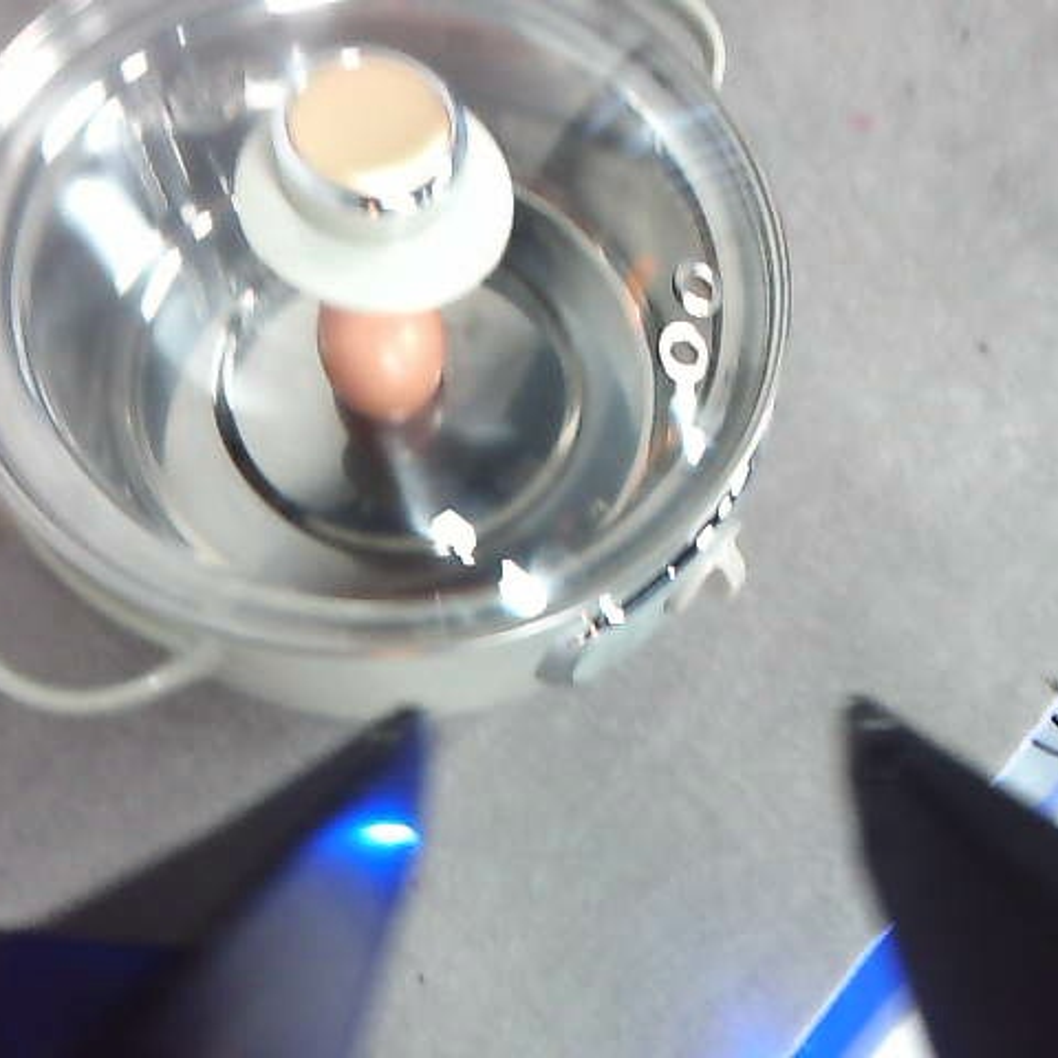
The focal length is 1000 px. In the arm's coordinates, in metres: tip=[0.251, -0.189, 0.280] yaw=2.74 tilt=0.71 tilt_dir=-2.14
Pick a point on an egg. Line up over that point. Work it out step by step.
Egg: pixel (380, 364)
Spot straight below the gripper: (537, 835)
Gap right in the picture ≈ -0.060 m
Gap up in the picture ≈ 0.143 m
Picture right, in the arm's axes = (cos(yaw), sin(yaw)) = (cos(2.74), sin(2.74)) = (-0.920, 0.391)
Picture up, in the arm's axes = (-sin(yaw), cos(yaw)) = (-0.391, -0.920)
Move = gap right × picture right + gap up × picture up = -0.060 × (-0.920, 0.391) + 0.143 × (-0.391, -0.920) = (-0.001, -0.155) m
Goal = tip + move = (0.251, -0.189) + (-0.001, -0.155) = (0.250, -0.344) m
Distance to move = √((-0.001)² + (-0.155)²) = 0.155 m
Lined up before moving (within 0.02 m)? 0.155 ≥ 0.02, so no
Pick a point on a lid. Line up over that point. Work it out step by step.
Lid: pixel (576, 265)
Spot straight below the gripper: (537, 835)
Gap right in the picture ≈ 0.007 m
Gap up in the picture ≈ 0.213 m
Picture right, in the arm's axes = (cos(yaw), sin(yaw)) = (cos(2.74), sin(2.74)) = (-0.920, 0.391)
Picture up, in the arm's axes = (-sin(yaw), cos(yaw)) = (-0.391, -0.920)
Move = gap right × picture right + gap up × picture up = 0.007 × (-0.920, 0.391) + 0.213 × (-0.391, -0.920) = (-0.090, -0.193) m
Goal = tip + move = (0.251, -0.189) + (-0.090, -0.193) = (0.161, -0.382) m
Distance to move = √((-0.090)² + (-0.193)²) = 0.213 m
Lined up before moving (within 0.02 m)? 0.213 ≥ 0.02, so no
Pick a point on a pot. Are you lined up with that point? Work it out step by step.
Pot: pixel (245, 651)
Spot straight below the gripper: (537, 835)
Gap right in the picture ≈ -0.083 m
Gap up in the picture ≈ 0.039 m
Picture right, in the arm's axes = (cos(yaw), sin(yaw)) = (cos(2.74), sin(2.74)) = (-0.920, 0.391)
Picture up, in the arm's axes = (-sin(yaw), cos(yaw)) = (-0.391, -0.920)
Move = gap right × picture right + gap up × picture up = -0.083 × (-0.920, 0.391) + 0.039 × (-0.391, -0.920) = (0.061, -0.068) m
Goal = tip + move = (0.251, -0.189) + (0.061, -0.068) = (0.312, -0.257) m
Distance to move = √(0.061² + (-0.068)²) = 0.091 m
Lined up (within 0.02 m)? 0.091 ≥ 0.02, so no
